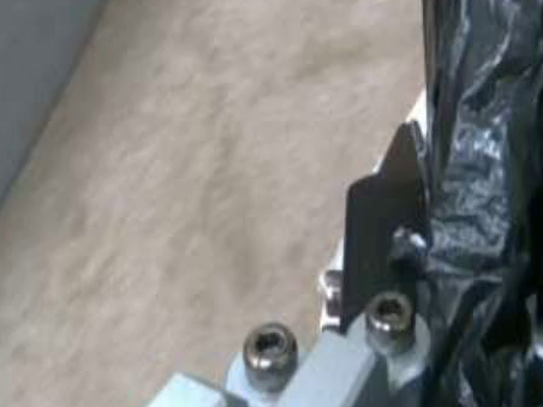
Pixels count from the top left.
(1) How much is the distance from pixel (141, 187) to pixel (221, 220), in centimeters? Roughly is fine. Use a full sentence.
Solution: Measured in 3D, the distance from pixel (141, 187) to pixel (221, 220) is 8 cm.
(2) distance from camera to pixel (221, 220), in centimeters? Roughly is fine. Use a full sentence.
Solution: Pixel (221, 220) sits 49 cm from the camera.
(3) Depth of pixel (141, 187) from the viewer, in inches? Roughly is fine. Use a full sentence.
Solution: The distance from the camera to pixel (141, 187) is 21 in.
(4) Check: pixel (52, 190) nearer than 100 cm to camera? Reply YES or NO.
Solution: YES
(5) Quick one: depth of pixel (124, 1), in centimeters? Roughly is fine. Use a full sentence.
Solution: In this image, the depth of pixel (124, 1) is roughly 62 cm.
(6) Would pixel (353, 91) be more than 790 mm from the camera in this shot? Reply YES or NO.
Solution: NO
